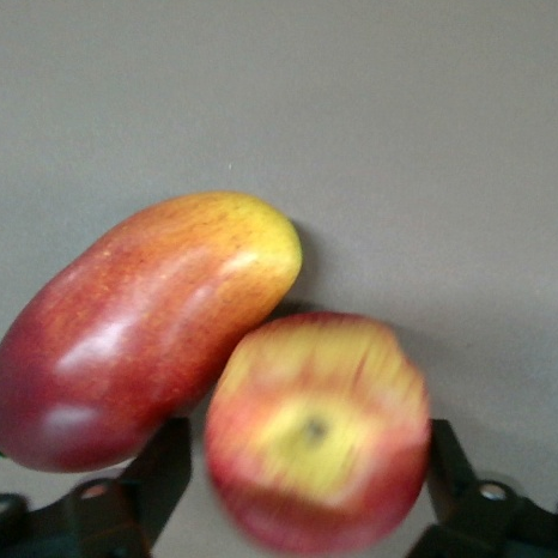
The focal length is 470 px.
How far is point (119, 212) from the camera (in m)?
0.199
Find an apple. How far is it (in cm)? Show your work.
Location: (317, 423)
Opposite edges: (205, 432), (430, 432)
Size in pixels = 430 - 205 = 225 px
Physical size ≈ 6.2 cm
Depth = focal length × physical size / size in pixels = 470 × 6.2 / 225 = 13.0 cm
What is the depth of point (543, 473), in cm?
18.0
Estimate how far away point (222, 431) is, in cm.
12.2
